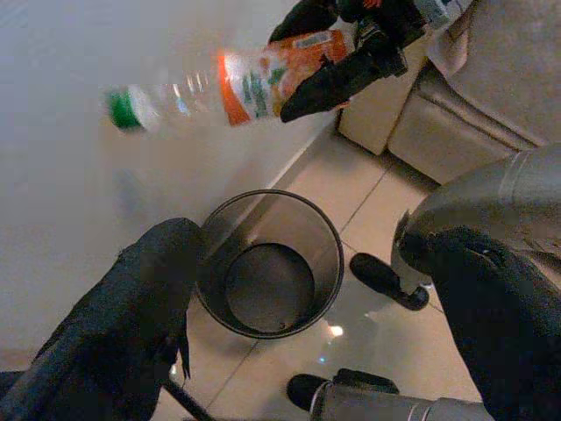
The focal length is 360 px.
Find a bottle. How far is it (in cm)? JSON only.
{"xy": [248, 87], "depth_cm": 24.9}
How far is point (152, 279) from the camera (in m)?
0.071
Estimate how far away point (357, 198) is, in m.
0.897
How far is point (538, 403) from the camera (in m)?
0.061
